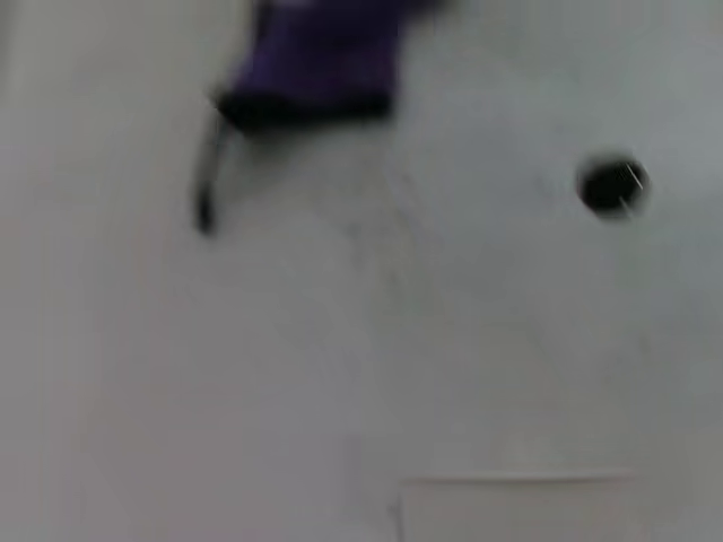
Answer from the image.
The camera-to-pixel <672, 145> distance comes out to 32.2 centimeters.
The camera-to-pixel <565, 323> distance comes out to 30.6 centimeters.
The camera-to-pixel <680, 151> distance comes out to 31.9 centimeters.
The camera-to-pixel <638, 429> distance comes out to 28.2 centimeters.
